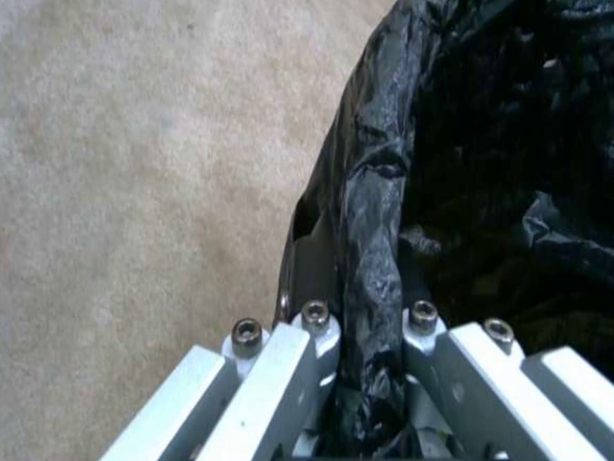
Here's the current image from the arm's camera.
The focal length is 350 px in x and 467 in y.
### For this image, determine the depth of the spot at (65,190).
around 39.7 cm

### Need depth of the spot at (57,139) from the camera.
around 41.4 cm

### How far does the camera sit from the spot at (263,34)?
around 69.9 cm

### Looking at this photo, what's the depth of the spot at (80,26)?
around 49.0 cm

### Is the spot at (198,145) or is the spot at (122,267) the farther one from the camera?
the spot at (198,145)

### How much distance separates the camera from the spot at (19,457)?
around 29.2 cm

